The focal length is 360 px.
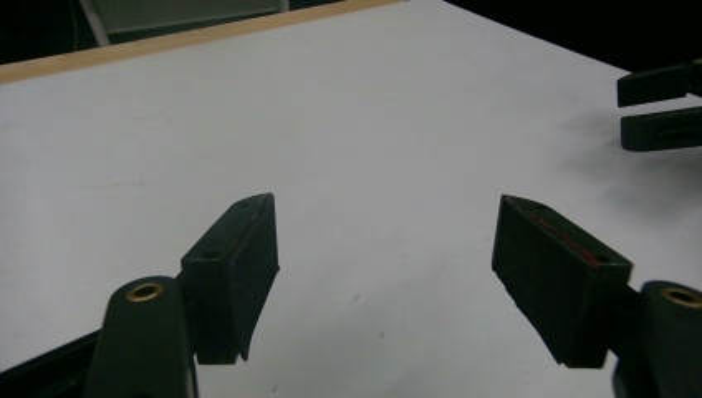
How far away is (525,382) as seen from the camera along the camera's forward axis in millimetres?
155

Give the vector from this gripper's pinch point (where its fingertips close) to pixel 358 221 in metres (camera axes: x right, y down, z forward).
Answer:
(-0.005, 0.006, 0.101)

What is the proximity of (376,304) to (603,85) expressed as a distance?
343mm

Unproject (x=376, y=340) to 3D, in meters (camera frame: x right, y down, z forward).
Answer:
(0.012, 0.065, 0.165)

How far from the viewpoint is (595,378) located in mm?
157

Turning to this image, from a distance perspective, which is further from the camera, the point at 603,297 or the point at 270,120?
the point at 270,120

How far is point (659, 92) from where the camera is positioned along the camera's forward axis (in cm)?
26.1

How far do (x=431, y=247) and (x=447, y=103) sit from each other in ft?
0.53

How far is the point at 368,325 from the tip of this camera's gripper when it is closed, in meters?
0.08

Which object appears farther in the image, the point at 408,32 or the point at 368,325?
the point at 408,32

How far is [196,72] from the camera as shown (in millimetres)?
329

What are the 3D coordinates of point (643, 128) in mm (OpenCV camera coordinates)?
(182, -44, 222)

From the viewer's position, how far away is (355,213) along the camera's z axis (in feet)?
0.72

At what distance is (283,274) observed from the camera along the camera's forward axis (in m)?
0.19

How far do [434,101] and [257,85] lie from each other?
0.16 m

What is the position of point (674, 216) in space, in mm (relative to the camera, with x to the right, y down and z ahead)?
(210, 11, 232)

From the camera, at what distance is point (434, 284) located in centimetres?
18.7

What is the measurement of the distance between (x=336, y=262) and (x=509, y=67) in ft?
0.99

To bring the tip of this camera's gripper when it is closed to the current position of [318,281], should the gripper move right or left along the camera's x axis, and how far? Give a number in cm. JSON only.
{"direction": "left", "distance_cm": 2.6}

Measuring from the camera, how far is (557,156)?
27.0cm

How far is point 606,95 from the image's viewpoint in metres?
0.34

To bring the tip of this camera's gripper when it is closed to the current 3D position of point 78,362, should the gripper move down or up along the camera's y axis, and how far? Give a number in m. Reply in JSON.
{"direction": "down", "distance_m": 0.021}

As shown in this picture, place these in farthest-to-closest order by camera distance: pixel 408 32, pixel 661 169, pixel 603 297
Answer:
pixel 408 32 > pixel 661 169 > pixel 603 297

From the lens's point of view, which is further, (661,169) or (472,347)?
(661,169)

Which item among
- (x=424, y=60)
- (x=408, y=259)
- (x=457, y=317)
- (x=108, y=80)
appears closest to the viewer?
(x=457, y=317)

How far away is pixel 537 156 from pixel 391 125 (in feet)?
0.37
